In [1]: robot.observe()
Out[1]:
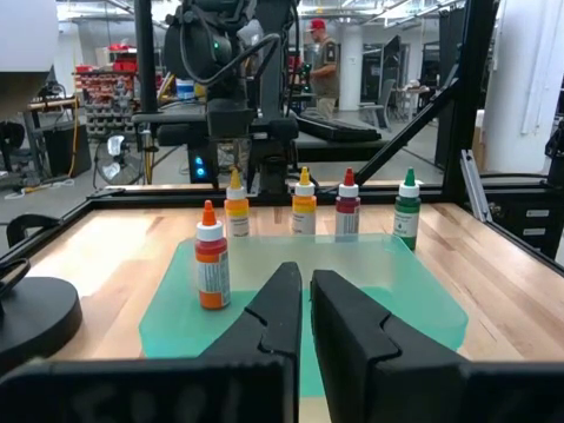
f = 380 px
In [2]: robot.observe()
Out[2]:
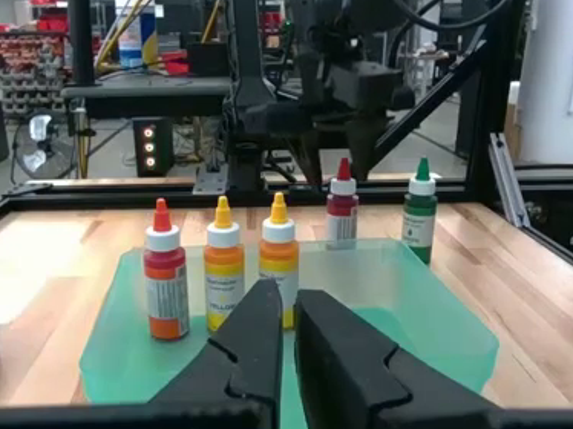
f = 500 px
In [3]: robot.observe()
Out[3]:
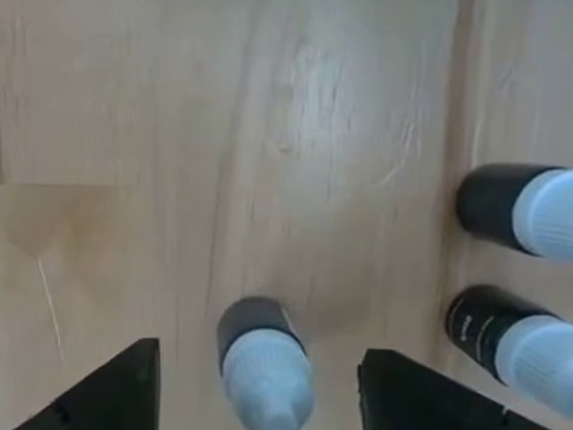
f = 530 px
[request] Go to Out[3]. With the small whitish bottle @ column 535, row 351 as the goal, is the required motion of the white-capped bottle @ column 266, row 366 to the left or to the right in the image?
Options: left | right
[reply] right
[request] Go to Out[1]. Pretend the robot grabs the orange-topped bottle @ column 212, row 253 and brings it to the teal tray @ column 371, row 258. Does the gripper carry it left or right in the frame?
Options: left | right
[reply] right
